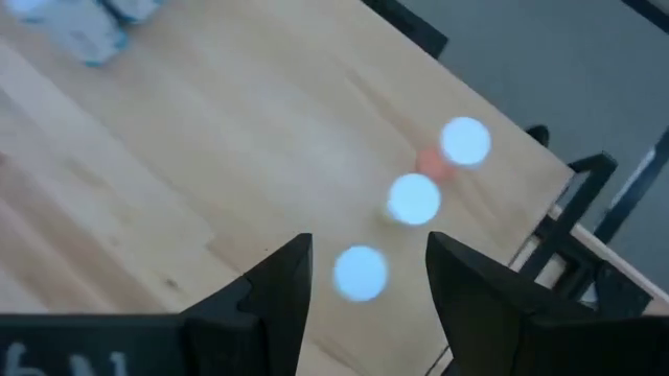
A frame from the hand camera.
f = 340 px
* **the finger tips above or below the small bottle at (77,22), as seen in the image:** below
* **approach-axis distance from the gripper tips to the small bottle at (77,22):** 5 in
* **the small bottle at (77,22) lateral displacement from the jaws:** left 7 in
